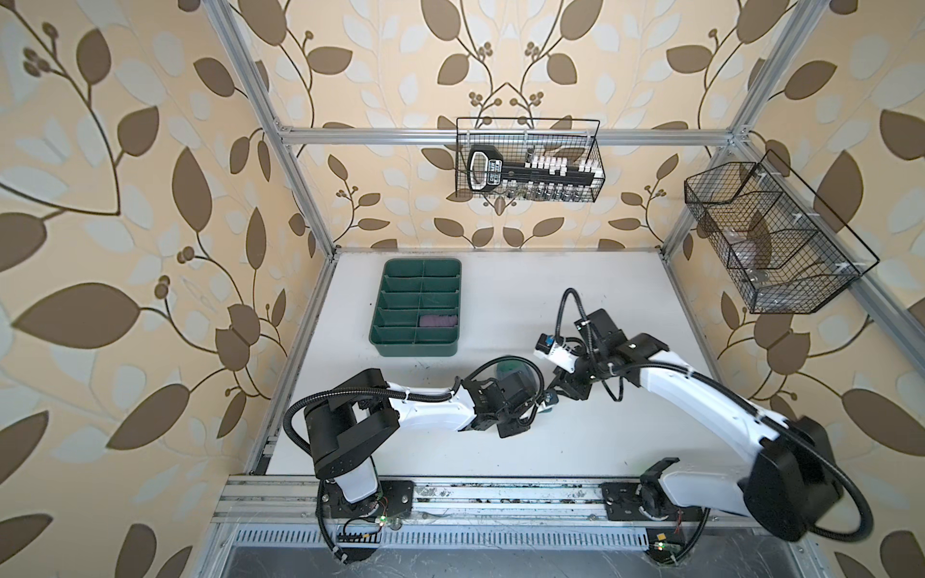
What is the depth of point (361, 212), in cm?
114.1
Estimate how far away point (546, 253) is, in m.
1.220
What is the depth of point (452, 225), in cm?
117.8
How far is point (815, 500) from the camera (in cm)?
41.7
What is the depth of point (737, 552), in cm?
69.6
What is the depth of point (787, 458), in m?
0.402
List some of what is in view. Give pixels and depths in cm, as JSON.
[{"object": "purple sock", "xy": [428, 320], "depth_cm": 98.2}, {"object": "green divided tray", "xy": [418, 287], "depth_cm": 104.8}, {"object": "side wire basket", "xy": [787, 252], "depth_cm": 73.7}, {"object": "aluminium front rail", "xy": [243, 500], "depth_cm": 76.6}]
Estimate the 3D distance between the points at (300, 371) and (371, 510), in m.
0.446
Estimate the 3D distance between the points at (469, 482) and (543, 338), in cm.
36.1
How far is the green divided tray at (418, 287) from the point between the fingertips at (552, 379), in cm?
46.6
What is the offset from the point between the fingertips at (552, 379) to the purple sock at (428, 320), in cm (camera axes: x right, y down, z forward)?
-31.0, -12.1, 16.1
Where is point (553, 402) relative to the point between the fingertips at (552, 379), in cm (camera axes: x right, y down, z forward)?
-1.5, 2.9, -7.8
